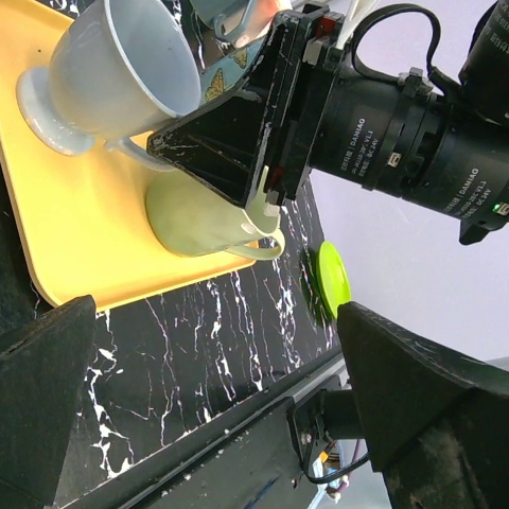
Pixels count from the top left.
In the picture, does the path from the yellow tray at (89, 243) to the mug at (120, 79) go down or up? up
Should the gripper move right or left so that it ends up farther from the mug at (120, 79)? right
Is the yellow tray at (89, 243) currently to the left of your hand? Yes
